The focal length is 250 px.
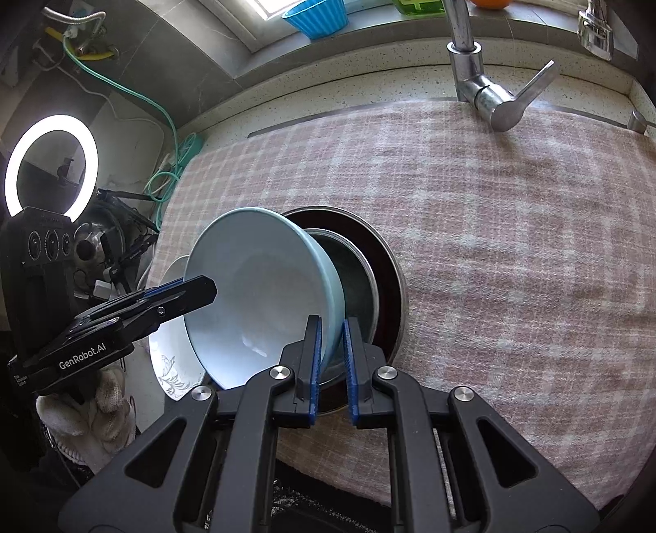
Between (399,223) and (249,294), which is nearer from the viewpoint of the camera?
(249,294)

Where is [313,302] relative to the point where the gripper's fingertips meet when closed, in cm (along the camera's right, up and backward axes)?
(-1.0, 1.2, -1.3)

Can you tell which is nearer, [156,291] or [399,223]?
[156,291]

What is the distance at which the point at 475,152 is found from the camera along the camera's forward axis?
0.652 feet

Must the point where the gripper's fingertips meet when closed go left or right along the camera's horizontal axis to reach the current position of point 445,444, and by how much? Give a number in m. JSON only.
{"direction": "right", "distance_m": 0.035}

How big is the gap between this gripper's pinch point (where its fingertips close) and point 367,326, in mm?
26

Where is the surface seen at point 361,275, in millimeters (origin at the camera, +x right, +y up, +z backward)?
(19, -10, -152)

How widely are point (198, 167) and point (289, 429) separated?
49.3cm

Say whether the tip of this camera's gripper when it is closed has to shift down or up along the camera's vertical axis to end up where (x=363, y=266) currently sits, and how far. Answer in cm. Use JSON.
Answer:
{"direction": "up", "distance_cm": 3.2}

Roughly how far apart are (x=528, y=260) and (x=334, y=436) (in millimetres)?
228

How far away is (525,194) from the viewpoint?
0.17 m

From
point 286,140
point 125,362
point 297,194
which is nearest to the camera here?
point 297,194

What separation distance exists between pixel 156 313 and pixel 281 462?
0.719 feet

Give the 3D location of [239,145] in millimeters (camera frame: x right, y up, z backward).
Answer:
(-160, 203, -398)

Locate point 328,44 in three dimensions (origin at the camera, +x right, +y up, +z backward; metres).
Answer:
(-0.001, 0.362, -0.313)

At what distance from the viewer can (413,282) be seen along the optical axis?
200mm

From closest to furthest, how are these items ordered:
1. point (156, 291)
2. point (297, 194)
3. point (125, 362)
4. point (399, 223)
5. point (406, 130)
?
point (156, 291), point (399, 223), point (406, 130), point (297, 194), point (125, 362)

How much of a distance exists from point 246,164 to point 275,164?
0.228 ft

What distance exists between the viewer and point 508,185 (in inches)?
7.01

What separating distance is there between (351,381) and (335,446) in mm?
176

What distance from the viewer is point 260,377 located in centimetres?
7.4

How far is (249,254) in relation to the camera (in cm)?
15.6

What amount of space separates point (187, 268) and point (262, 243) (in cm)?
5.7

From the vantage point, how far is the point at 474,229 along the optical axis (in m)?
0.18

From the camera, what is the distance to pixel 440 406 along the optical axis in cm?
6.4

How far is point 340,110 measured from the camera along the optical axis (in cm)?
34.3

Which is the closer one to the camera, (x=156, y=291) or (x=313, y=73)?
(x=156, y=291)
